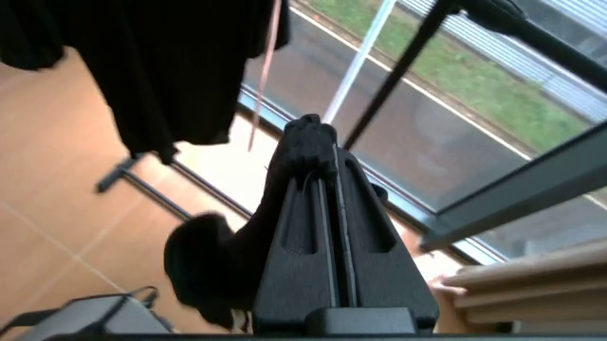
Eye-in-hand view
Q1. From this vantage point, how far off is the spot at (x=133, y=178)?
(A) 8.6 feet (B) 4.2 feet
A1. B

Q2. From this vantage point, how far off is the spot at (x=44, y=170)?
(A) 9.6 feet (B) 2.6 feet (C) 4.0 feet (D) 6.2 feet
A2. C

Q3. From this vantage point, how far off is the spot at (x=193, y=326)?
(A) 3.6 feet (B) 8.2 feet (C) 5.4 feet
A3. A

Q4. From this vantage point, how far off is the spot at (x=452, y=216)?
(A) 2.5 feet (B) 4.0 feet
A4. B

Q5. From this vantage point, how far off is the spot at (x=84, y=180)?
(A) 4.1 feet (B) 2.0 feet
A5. A

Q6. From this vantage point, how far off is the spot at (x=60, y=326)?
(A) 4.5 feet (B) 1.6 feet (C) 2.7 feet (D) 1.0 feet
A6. C

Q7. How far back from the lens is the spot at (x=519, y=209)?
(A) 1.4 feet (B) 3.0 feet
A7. B

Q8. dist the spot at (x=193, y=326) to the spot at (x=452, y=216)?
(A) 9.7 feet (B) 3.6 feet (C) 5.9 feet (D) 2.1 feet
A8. B

